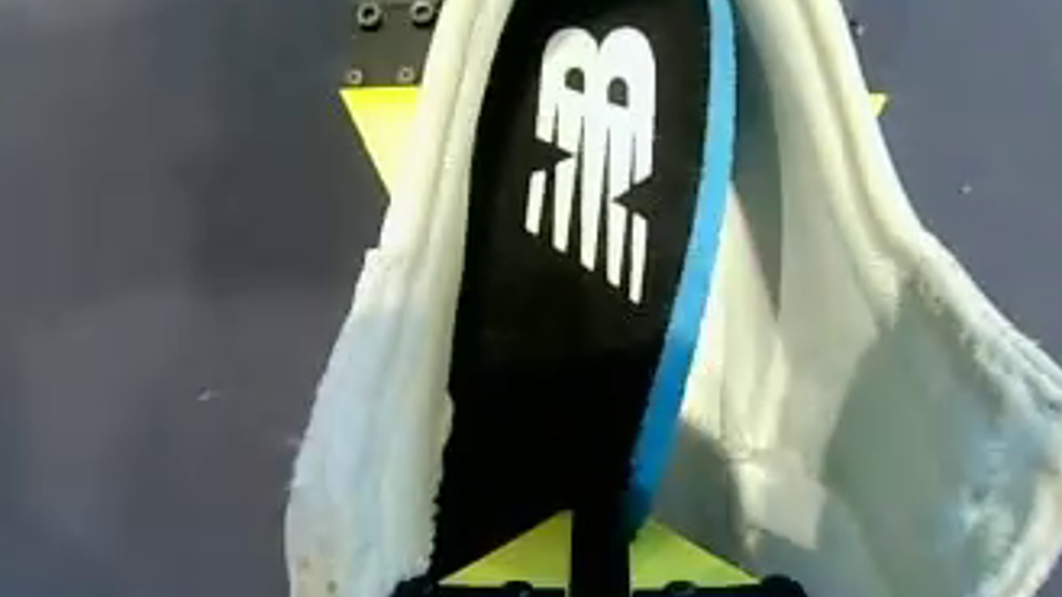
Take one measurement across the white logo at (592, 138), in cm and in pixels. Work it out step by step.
True size ≈ 3.7 cm
Opposite edges: (584, 266), (598, 43)
Size in the image = √((598 − 584)² + (266 − 43)²) = 223 px
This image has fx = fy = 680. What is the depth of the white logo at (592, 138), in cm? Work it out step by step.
Depth = focal length × true size / size in the image = 680 × 3.7 / 223 = 11.3 cm
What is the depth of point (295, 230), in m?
0.182
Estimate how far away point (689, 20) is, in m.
0.100
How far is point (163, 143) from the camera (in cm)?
18.8
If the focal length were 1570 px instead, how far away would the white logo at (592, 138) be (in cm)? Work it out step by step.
Depth = focal length × true size / size in the image = 1570 × 3.7 / 223 = 26.0 cm
